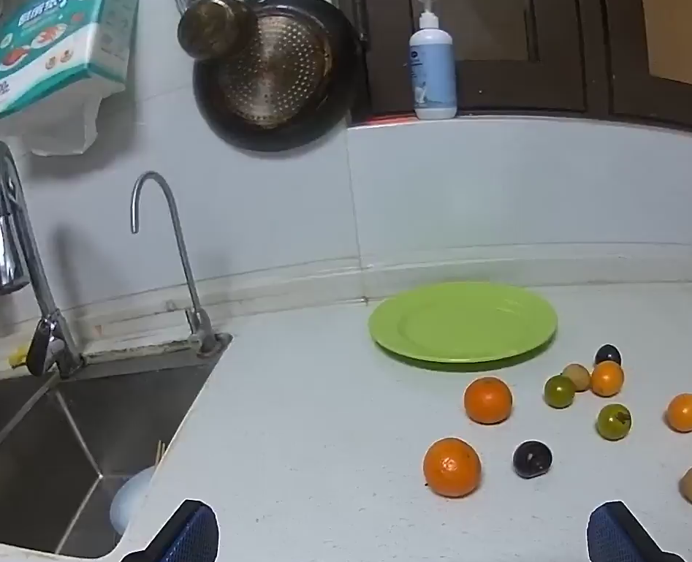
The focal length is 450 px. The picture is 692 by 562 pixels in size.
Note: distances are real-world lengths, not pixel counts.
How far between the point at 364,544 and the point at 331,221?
0.455m

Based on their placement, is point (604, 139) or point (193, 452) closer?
point (193, 452)

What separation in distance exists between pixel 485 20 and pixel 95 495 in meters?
0.967

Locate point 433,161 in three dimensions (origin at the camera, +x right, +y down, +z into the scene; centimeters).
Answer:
(11.3, -16.5, 58.8)

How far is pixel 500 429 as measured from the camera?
33.2 cm

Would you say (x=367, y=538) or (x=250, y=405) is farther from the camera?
(x=250, y=405)

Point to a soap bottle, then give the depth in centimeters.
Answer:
(432,64), 54.9 centimeters

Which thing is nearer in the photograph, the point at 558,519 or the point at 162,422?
the point at 558,519

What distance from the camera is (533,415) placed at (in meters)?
0.341

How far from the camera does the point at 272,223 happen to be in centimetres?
63.5

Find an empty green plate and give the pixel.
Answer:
[463,324]

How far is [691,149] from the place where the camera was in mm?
529

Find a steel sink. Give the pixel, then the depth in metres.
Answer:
(28, 459), 0.513 metres

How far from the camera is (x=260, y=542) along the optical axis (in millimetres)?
258

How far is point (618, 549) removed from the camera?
2.81 inches

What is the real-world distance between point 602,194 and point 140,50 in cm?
70.5

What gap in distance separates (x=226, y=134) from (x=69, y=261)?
35.8cm

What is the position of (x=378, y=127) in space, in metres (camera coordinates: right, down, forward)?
(0.039, -0.208, 0.579)

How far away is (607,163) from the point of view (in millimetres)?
560

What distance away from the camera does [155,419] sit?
1.977ft
